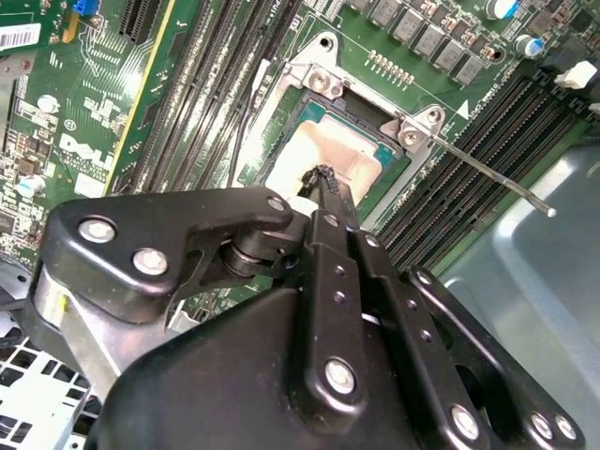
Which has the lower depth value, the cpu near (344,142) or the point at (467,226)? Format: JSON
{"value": "cpu near (344,142)"}
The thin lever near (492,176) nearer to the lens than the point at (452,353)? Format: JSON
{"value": false}
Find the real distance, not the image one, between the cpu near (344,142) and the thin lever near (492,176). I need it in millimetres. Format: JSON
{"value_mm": 71}
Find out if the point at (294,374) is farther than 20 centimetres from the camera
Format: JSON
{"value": false}
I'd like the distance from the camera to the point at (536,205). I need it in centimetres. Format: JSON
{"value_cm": 17.0}
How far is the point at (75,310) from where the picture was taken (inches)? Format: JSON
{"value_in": 2.7}
